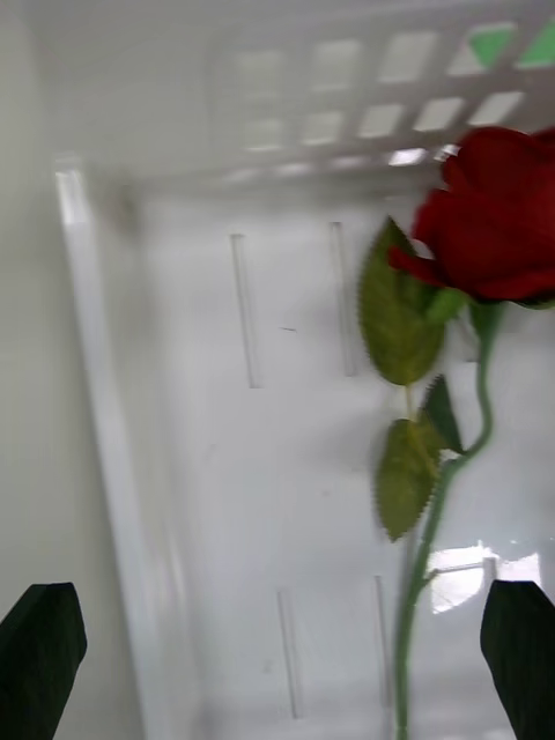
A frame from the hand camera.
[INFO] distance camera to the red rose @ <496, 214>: 0.152 m
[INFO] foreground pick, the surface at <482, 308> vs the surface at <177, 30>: the surface at <177, 30>
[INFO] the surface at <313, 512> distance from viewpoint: 0.225 m
